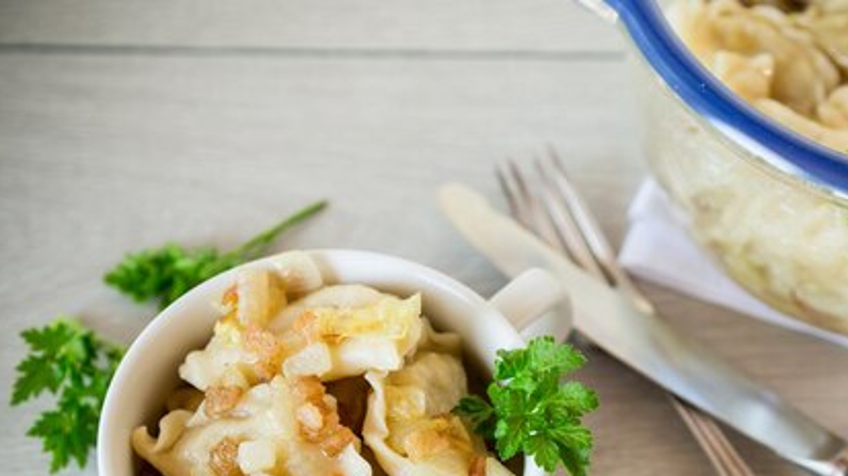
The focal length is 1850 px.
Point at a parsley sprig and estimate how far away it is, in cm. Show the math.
Location: (97, 358)
Endpoints: (31, 427), (323, 202)
Apparent span = sqrt((323 - 31)^2 + (427 - 202)^2) = 369 px
Actual span ≈ 9.2 cm
Depth = focal length * actual span / apparent span = 1850 * 9.2 / 369 = 46.1 cm
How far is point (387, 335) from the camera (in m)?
0.41
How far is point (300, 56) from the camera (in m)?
0.55
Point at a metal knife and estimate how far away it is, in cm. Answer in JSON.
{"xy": [816, 450], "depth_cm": 46.5}
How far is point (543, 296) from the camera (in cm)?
43.6
